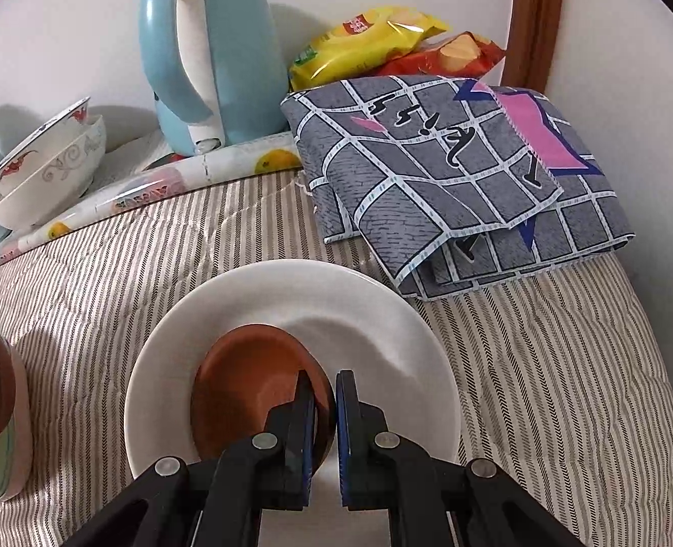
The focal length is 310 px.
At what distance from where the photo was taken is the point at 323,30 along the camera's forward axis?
0.317m

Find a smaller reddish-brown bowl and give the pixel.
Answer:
(247,386)

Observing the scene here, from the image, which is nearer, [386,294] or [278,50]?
[386,294]

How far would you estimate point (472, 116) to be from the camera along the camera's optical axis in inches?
8.33

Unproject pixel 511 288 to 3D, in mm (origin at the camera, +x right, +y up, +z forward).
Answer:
(119, -8, 188)

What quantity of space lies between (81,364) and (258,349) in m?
0.157

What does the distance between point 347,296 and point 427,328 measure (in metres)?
0.035

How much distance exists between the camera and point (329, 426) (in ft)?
0.320

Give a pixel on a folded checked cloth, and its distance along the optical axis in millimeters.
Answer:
[462,172], 200 millimeters

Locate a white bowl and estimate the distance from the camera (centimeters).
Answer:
(370, 309), 12.2 centimeters

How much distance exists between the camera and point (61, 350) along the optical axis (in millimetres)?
167

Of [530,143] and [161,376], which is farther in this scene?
[530,143]

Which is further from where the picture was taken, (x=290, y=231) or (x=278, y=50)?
(x=278, y=50)

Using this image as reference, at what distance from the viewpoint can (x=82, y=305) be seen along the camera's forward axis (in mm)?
191

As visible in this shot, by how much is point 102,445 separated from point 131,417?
9.3 cm

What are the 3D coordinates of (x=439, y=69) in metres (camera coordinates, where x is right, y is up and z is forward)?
(0.096, 0.192, 0.234)

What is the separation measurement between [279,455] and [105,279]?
224mm

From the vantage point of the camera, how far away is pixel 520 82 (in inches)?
14.57

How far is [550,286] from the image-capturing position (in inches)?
7.42

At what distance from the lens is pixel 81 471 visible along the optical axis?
0.383ft
